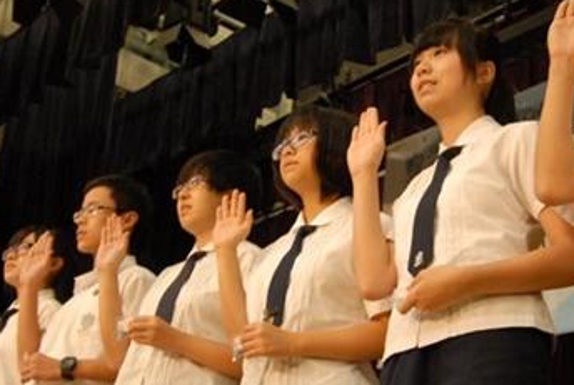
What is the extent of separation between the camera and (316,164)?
232 cm

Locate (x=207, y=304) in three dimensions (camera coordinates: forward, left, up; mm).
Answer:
(2484, 191, -271)

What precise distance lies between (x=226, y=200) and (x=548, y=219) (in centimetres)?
88

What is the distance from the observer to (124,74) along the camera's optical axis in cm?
636

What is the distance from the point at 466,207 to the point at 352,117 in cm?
62

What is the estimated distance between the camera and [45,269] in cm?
301

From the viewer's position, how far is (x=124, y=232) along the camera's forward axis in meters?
2.83

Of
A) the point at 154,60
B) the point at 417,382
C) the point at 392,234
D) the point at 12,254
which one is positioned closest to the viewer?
the point at 417,382

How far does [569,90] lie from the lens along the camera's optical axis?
1.63 meters

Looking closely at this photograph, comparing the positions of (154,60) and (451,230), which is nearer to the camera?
(451,230)

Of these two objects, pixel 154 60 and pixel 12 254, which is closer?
pixel 12 254

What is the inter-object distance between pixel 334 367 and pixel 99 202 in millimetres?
1197

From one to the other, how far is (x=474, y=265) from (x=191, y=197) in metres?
1.14

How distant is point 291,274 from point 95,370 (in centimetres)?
71

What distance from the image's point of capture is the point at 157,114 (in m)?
5.46

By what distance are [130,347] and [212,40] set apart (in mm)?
3960

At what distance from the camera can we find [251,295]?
232cm

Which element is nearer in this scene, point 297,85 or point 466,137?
point 466,137

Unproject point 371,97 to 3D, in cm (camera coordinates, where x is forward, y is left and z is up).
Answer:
(470, -39, 44)

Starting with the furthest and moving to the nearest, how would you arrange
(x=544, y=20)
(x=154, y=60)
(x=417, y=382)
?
(x=154, y=60)
(x=544, y=20)
(x=417, y=382)

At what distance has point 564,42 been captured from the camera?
5.51 feet

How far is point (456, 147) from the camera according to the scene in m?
1.94

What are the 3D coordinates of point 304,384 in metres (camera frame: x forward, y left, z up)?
(1.99, -0.03, -0.37)
